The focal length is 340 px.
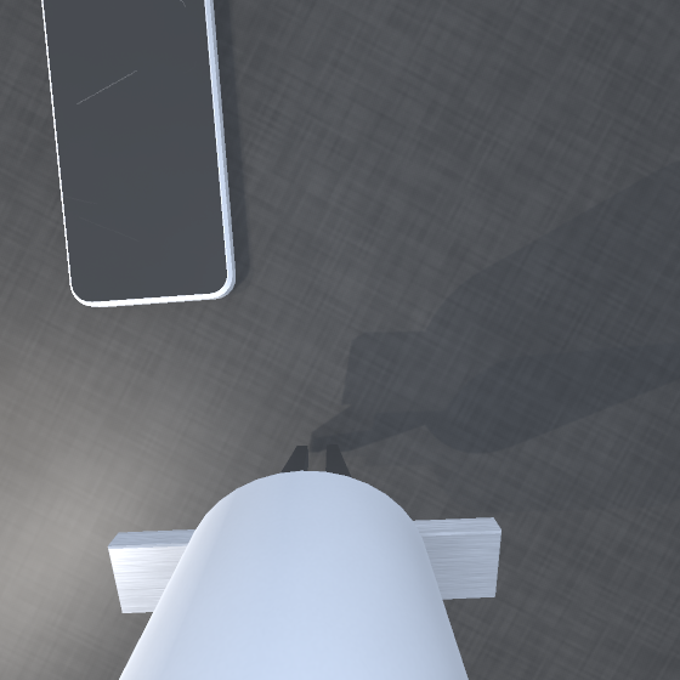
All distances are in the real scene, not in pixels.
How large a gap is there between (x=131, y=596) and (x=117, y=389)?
0.315 feet

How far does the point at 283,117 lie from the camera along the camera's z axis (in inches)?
6.31

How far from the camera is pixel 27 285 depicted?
0.16 meters

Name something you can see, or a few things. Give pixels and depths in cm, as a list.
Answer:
- phone (140,149): 15.3 cm

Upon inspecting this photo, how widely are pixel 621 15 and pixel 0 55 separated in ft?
0.96

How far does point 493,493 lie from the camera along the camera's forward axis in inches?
6.58

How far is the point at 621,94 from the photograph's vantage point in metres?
0.16

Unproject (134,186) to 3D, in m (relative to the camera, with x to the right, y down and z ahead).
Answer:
(-0.093, -0.070, 0.153)

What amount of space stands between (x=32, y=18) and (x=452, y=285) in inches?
9.22

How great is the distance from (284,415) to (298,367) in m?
0.03

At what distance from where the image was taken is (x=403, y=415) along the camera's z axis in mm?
166

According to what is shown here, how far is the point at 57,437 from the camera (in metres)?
0.17

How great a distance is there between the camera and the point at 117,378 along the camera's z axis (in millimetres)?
165

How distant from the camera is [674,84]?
0.16 meters

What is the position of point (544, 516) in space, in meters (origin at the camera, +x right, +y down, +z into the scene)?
(0.101, 0.087, 0.168)
